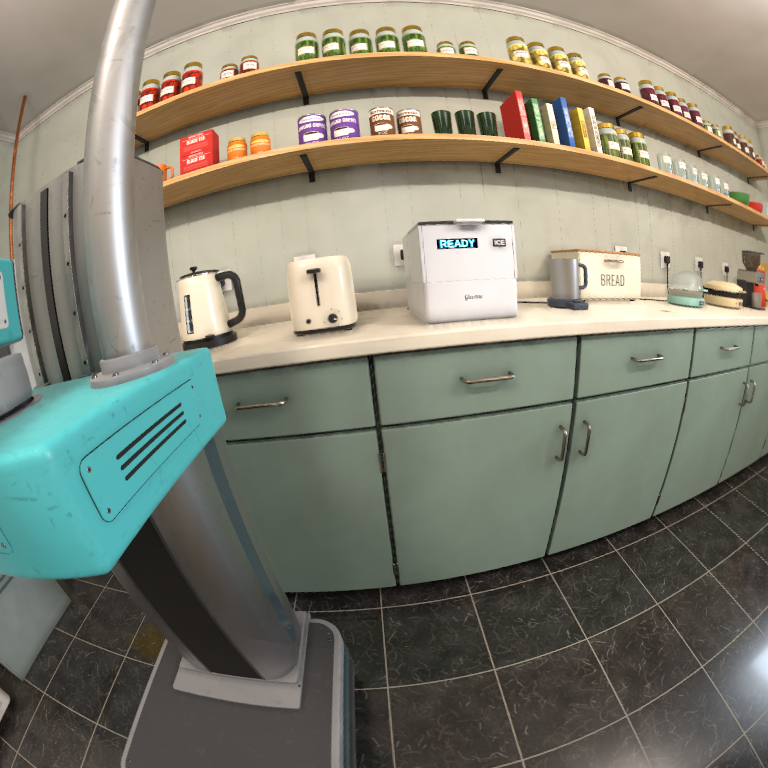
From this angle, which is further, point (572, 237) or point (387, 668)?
point (572, 237)

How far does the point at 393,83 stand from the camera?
3.173ft

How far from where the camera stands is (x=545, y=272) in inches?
50.19

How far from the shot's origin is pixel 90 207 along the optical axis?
0.597 ft

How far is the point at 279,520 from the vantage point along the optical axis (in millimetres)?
855

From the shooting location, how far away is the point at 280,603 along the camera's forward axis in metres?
0.570

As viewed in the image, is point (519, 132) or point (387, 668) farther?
point (519, 132)

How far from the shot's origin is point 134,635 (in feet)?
2.507

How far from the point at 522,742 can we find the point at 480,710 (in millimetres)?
158

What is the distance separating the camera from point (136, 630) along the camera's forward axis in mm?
788

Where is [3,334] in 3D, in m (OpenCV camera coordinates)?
(-0.374, -0.049, 0.178)

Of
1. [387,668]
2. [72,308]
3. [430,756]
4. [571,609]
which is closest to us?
[72,308]

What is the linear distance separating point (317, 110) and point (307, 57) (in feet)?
0.852

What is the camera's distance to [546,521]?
3.032 feet

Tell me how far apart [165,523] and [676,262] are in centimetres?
224.9

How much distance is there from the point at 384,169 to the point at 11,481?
1358mm

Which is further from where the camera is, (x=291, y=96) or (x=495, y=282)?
(x=291, y=96)

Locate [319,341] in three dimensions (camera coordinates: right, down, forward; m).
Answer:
(-0.142, -0.094, 0.734)

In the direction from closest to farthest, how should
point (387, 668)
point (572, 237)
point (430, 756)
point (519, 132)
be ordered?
1. point (430, 756)
2. point (387, 668)
3. point (519, 132)
4. point (572, 237)

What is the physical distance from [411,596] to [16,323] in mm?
1244

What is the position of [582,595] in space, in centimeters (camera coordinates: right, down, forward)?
(68.2, 72.7, 86.8)

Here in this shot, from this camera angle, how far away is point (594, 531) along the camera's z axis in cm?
97.0

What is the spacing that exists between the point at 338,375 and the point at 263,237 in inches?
30.99
